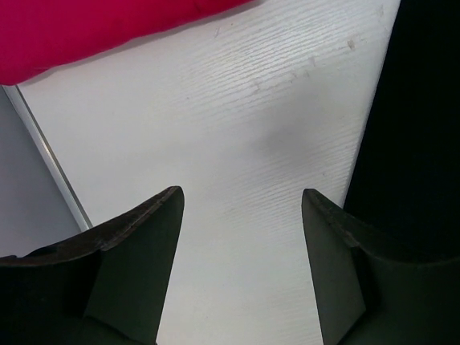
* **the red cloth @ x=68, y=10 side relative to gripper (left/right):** left
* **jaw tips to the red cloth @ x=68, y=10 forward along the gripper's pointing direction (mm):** 141
